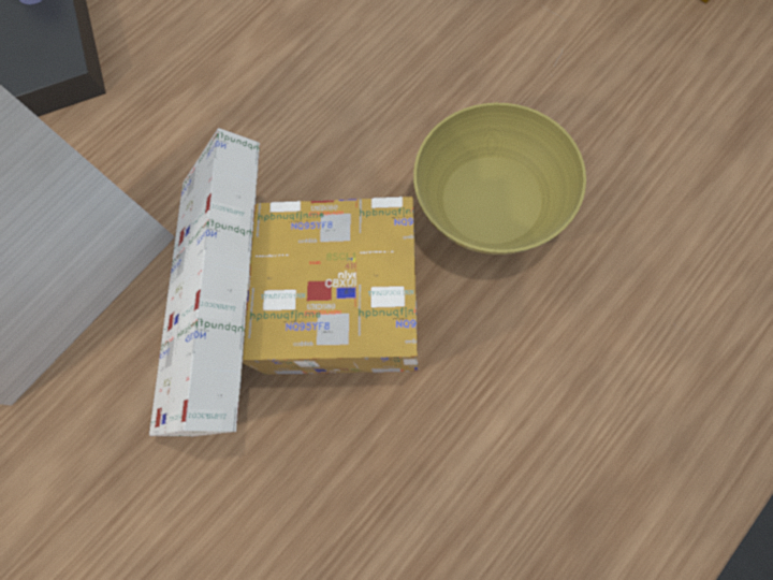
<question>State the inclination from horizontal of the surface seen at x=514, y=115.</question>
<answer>73°</answer>
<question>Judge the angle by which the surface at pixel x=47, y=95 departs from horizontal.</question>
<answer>90°</answer>
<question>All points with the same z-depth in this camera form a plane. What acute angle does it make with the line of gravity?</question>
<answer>71°</answer>
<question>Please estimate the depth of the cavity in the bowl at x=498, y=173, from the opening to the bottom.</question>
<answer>32 millimetres</answer>
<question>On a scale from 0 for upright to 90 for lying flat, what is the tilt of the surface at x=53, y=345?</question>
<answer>0°</answer>
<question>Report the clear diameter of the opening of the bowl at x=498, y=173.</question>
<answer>102 millimetres</answer>
